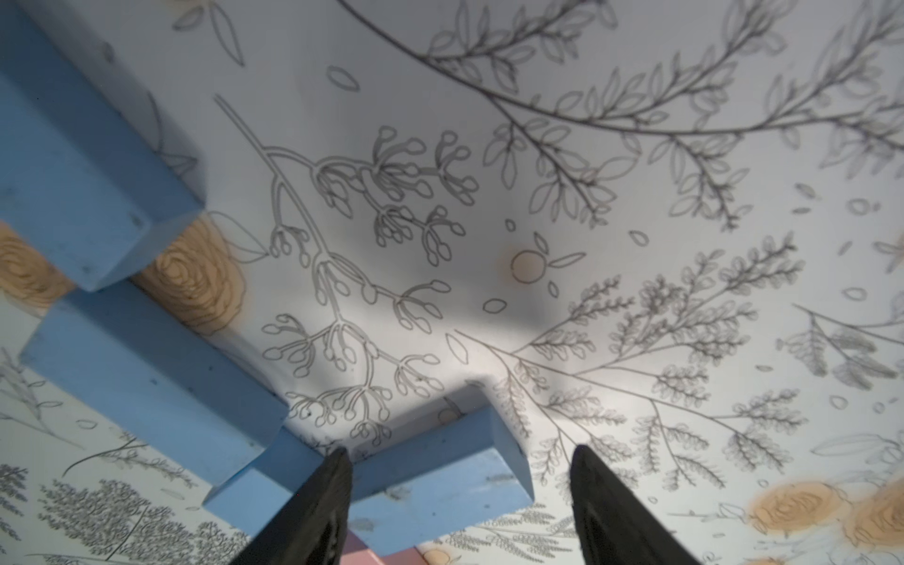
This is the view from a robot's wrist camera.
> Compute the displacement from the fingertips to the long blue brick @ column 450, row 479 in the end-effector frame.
2 mm to the left, then 6 mm down, then 2 mm back
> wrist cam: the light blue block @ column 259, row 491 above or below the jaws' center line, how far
14 mm down
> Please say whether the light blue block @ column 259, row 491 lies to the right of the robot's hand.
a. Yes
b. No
b
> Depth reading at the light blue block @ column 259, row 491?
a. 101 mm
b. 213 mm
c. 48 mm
a
